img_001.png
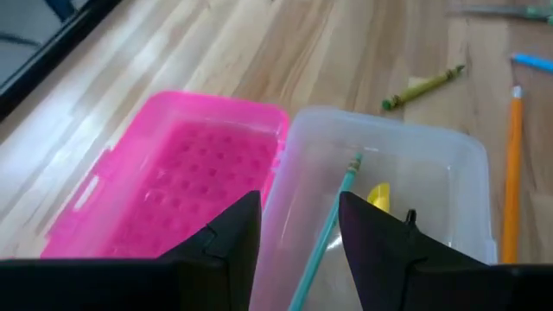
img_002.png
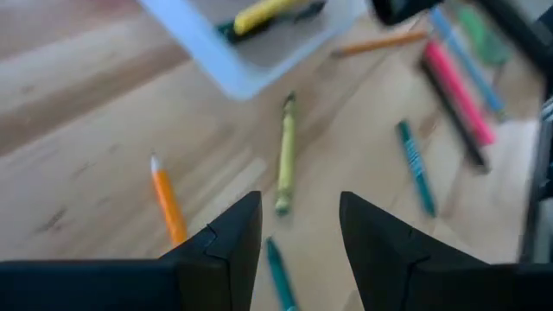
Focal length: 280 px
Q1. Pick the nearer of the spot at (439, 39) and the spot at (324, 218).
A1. spot at (324, 218)

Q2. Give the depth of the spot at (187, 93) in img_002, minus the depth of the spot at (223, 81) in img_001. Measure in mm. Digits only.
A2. -116

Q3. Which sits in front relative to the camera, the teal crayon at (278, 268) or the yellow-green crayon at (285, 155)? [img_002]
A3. teal crayon

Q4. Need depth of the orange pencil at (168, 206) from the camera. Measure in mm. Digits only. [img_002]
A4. 156

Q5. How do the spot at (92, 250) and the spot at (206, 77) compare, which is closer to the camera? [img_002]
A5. spot at (92, 250)

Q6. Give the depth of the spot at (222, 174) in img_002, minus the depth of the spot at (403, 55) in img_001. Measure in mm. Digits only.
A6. -115

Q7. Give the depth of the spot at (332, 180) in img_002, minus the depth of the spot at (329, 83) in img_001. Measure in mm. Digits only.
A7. -65

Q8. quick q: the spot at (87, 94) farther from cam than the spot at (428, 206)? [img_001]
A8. yes

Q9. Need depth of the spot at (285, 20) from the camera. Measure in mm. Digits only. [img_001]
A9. 352

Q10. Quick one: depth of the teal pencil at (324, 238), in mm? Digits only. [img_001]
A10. 205

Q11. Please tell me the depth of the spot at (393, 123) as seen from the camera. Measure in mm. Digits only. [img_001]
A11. 215

